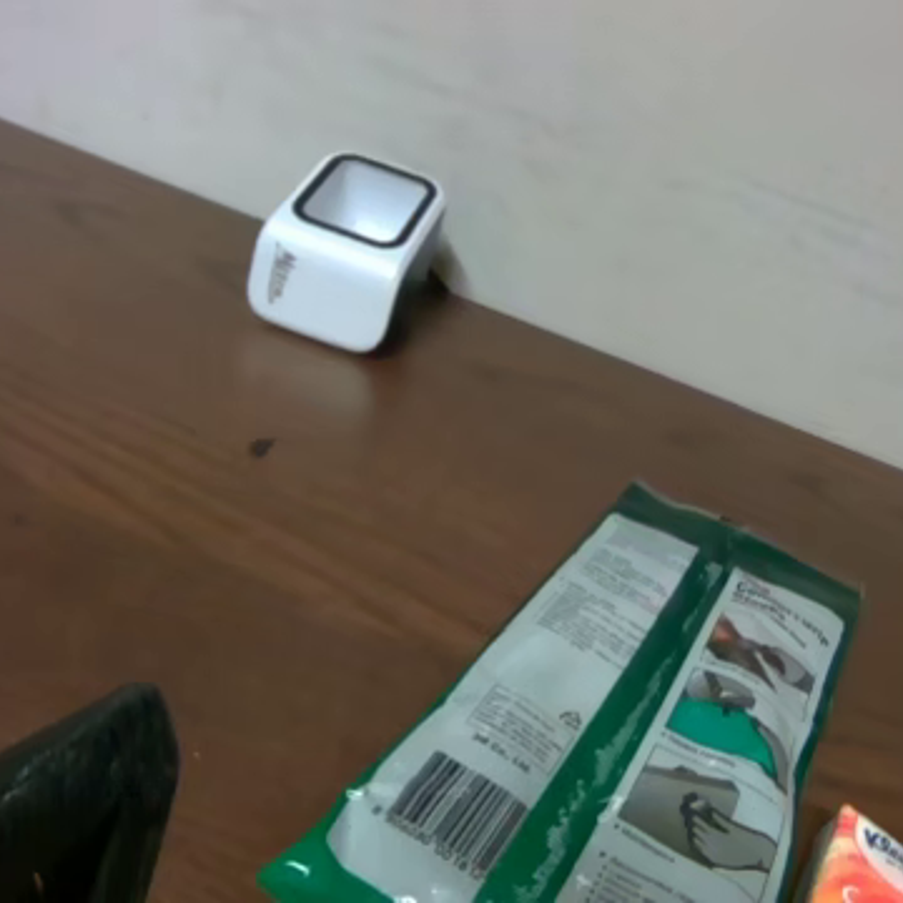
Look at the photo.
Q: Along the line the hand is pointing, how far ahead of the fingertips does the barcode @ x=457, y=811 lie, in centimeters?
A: The barcode @ x=457, y=811: 11.1 centimeters.
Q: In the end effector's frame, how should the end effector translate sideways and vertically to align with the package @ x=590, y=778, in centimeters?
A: It's 0.6 centimeters right and 14.7 centimeters down.
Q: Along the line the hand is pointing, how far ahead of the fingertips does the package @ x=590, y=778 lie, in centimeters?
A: The package @ x=590, y=778: 13.4 centimeters.
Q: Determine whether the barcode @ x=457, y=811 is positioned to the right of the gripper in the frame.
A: no
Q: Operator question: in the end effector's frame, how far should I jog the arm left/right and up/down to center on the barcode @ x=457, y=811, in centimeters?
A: You'd move 3.6 centimeters left and 13.7 centimeters down.
